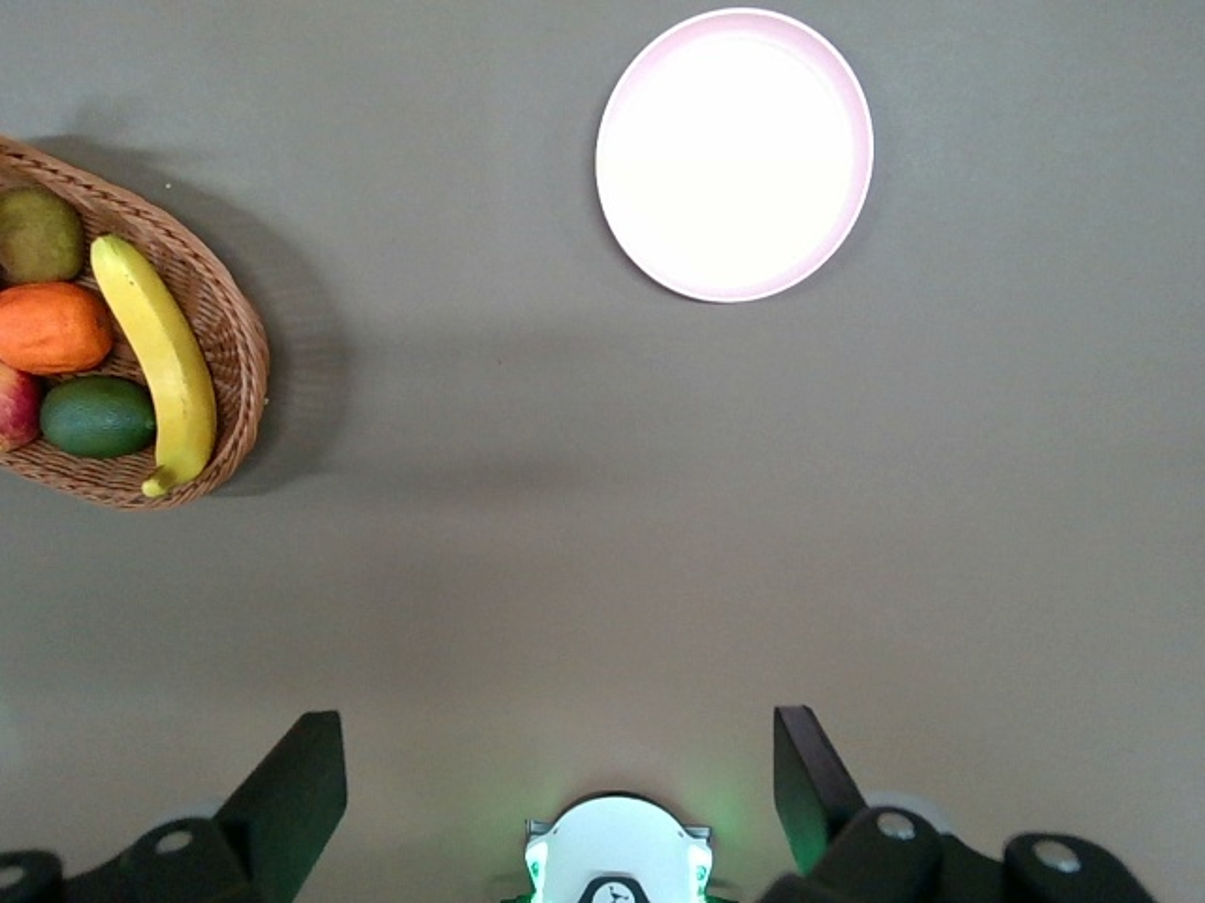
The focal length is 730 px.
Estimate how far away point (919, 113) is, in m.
0.523
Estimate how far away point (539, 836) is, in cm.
74.2
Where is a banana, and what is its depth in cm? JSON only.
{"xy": [147, 315], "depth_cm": 53.8}
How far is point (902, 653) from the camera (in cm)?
66.0
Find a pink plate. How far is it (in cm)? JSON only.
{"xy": [735, 158], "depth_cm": 53.1}
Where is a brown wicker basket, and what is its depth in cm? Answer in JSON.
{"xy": [240, 396], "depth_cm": 59.3}
